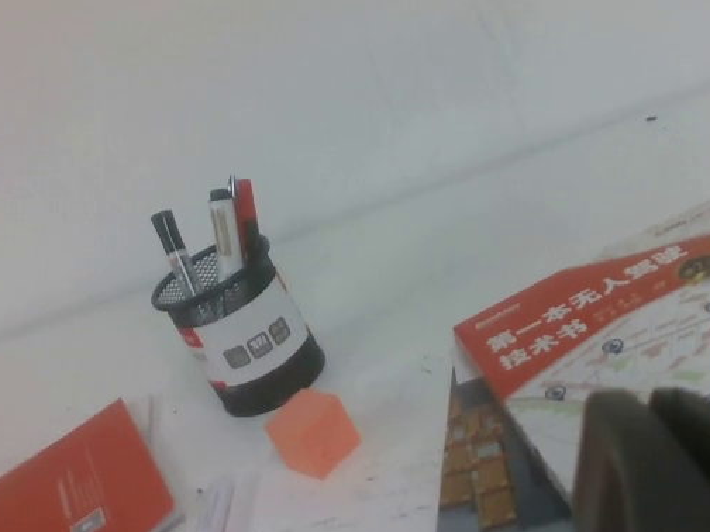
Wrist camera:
| farther from lens, point (293, 71) or point (475, 415) | point (293, 71) |
| farther from lens, point (481, 163) or point (452, 273) | point (481, 163) |
| farther from lens, point (145, 391) or point (138, 86) | point (138, 86) |
| point (452, 273) to point (138, 86) dist | 14.7 in |
| depth to point (183, 393) | 25.9 in |
